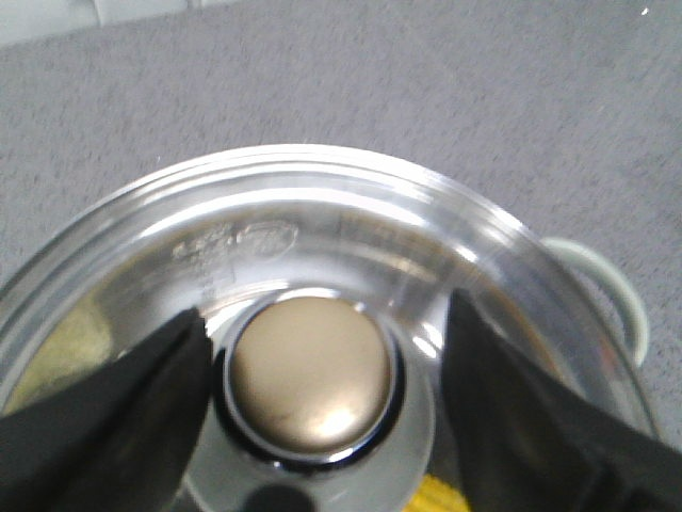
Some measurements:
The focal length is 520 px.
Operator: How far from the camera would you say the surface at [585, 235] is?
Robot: Around 39.8cm
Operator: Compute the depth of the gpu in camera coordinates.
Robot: I don't see the gpu anywhere in the frame.
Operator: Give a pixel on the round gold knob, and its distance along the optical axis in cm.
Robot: [310, 378], 11.9cm
